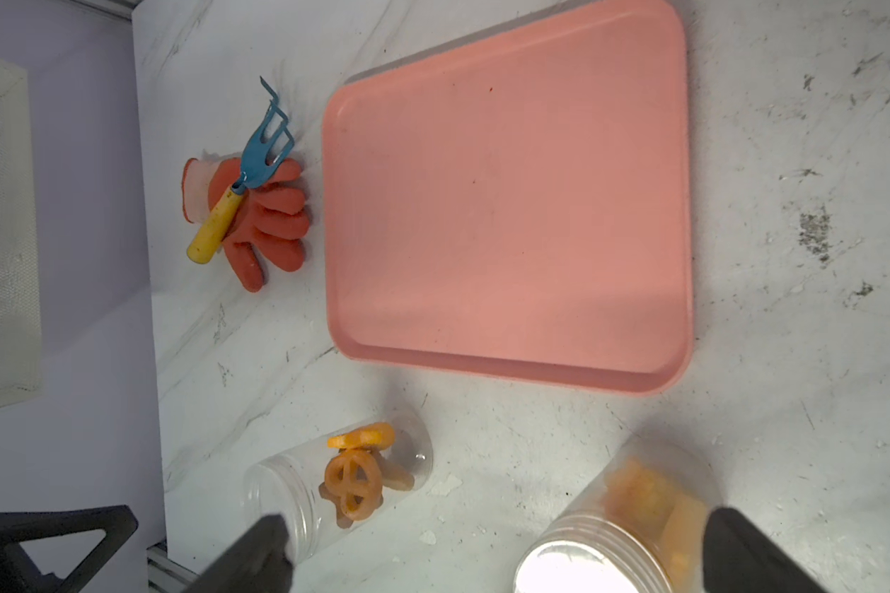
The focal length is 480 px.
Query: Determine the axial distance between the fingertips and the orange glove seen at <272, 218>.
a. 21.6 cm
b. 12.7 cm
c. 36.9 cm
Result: c.
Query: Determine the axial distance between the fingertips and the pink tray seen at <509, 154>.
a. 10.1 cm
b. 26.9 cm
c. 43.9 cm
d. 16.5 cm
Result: b.
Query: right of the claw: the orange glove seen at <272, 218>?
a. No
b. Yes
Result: a.
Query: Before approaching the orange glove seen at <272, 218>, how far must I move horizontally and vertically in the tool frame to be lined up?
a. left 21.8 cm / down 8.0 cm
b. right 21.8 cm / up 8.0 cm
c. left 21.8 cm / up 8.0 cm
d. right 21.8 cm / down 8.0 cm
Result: a.
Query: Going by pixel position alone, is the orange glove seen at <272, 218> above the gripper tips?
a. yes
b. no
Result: a.
